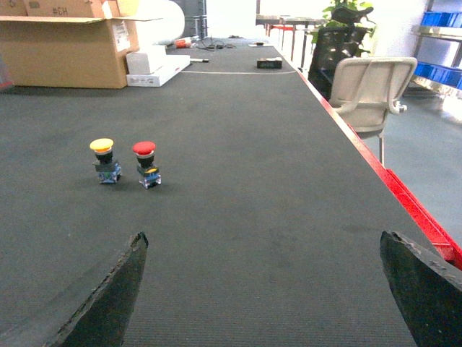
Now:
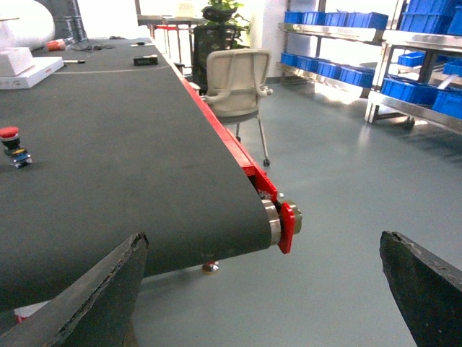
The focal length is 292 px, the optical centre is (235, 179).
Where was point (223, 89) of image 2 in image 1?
[348, 101]
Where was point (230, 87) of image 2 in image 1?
[357, 100]
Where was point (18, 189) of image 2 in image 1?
[146, 222]
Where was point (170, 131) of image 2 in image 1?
[312, 161]
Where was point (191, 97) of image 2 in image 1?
[329, 115]
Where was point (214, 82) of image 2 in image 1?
[339, 92]
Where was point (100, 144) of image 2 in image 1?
[232, 169]
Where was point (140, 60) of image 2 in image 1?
[264, 62]
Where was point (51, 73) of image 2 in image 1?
[179, 71]
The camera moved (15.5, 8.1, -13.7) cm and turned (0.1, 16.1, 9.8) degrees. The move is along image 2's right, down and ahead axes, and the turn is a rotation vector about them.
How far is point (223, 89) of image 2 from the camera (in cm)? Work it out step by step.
In image 1: (348, 101)
Lens distortion: small
With the camera's turn undone = (348, 101) rotated by (-0.1, -16.1, -9.8) degrees = (248, 96)
Disparity in x = 248 − 223 = 25 px
Pixels from centre = 248 − 235 = 13 px
Depth = (focal length × move right − pixels from centre × move ahead) ÷ disparity = (292 × 15.5 − 13 × (-13.7)) ÷ 25 = (4526 − (-178.1)) ÷ 25 = 4704.1 ÷ 25 = 188.2 cm
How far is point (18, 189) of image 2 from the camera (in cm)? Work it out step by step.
In image 1: (146, 222)
Lens distortion: small
With the camera's turn undone = (146, 222) rotated by (-0.1, -16.1, -9.8) degrees = (56, 253)
Disparity in y = 253 − 189 = 64 px
Pixels from centre = 253 − 179 = 74 px
Depth = (focal length × move down − pixels from centre × move ahead) ÷ disparity = (292 × 8.1 − 74 × (-13.7)) ÷ 64 = (2365.2 − (-1013.8)) ÷ 64 = 3379 ÷ 64 = 52.8 cm
